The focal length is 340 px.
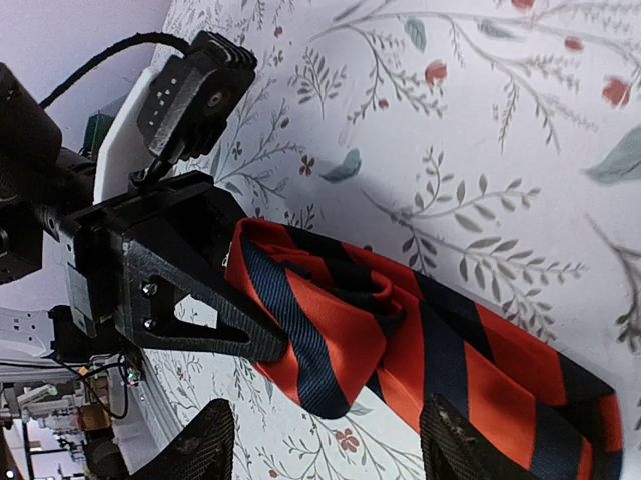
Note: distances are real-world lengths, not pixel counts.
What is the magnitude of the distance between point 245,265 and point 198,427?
0.072 meters

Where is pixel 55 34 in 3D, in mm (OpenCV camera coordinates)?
(-482, -367, 409)

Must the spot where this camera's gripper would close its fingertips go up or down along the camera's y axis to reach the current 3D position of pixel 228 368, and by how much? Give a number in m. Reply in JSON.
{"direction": "down", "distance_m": 0.050}

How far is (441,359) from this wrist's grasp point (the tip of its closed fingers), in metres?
0.045

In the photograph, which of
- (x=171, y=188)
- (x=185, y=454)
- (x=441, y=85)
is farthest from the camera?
(x=171, y=188)

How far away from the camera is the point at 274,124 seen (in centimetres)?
21.5

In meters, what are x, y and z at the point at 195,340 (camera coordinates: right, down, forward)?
(-0.057, 0.047, 0.144)

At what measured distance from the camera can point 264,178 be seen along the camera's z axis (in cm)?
22.0

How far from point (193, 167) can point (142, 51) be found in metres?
0.428

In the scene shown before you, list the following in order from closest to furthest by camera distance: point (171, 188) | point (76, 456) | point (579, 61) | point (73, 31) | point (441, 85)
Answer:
point (579, 61) < point (441, 85) < point (171, 188) < point (73, 31) < point (76, 456)

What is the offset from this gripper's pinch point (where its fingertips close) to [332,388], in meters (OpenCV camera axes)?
(0.002, 0.005, 0.029)

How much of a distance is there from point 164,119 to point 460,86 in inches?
4.68

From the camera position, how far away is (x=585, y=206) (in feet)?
0.299

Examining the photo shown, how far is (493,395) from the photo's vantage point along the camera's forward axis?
0.095m

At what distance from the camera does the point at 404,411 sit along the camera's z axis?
12.0 cm

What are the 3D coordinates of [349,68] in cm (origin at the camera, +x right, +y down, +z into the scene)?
(1.5, -9.2, 17.0)

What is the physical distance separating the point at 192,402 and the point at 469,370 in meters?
0.294

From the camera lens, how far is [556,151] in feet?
0.323

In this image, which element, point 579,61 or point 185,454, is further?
point 579,61

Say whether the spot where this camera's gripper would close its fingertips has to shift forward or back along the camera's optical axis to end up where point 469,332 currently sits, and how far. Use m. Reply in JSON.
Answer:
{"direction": "forward", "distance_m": 0.021}

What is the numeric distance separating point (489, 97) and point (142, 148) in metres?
0.149

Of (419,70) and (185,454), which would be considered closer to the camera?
(185,454)

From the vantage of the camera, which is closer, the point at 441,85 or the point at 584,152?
the point at 584,152

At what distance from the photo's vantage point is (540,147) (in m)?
0.103

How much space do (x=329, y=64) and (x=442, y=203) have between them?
0.109m

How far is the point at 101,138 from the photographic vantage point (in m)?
0.379

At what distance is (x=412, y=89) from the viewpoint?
0.142 metres
